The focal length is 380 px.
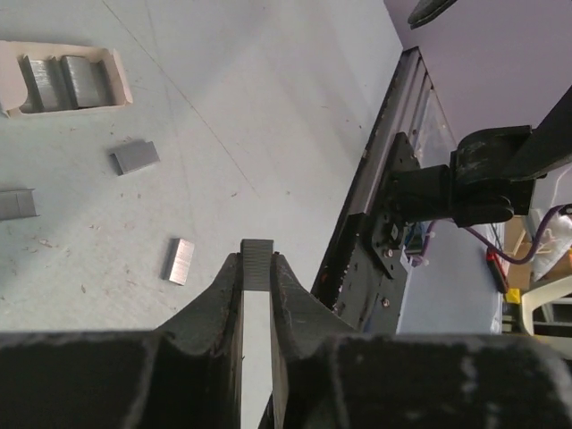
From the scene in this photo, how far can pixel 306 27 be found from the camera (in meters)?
0.384

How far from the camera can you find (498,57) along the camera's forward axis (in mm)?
621

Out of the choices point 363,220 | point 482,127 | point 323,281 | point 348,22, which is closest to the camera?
point 323,281

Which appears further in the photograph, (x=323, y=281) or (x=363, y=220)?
(x=363, y=220)

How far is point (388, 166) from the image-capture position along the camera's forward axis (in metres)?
0.475

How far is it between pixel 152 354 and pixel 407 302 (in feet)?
1.603

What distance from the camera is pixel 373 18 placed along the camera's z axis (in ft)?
1.725

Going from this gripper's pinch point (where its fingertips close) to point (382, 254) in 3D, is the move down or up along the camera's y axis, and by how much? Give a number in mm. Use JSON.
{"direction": "down", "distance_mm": 25}

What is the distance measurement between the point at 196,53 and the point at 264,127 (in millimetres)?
79

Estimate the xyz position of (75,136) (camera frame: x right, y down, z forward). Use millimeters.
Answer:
(-109, -40, 191)

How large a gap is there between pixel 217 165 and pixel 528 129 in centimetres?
30.6

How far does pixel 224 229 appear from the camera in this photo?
0.866 feet

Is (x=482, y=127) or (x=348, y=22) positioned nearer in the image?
(x=348, y=22)

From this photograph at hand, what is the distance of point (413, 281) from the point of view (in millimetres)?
504

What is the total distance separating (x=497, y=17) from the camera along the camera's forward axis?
581 millimetres

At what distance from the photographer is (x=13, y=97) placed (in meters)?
0.156

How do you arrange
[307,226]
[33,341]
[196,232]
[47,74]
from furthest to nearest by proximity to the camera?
[307,226] → [196,232] → [47,74] → [33,341]

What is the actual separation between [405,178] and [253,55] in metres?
0.237

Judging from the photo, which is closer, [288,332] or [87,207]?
[288,332]

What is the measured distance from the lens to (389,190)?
45.7 cm

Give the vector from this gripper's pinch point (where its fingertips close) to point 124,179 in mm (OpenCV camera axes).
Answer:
(-79, -38, 61)

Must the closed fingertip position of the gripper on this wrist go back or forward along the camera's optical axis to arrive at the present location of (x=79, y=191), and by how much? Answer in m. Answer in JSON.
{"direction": "forward", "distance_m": 0.040}

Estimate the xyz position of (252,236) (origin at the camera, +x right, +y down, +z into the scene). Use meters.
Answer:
(-0.025, 0.016, 0.285)

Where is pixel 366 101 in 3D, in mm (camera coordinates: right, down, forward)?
(97, -137, 474)

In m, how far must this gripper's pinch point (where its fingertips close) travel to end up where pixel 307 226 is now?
0.195

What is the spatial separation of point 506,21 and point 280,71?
0.437 meters

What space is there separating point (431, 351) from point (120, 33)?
24.6 centimetres
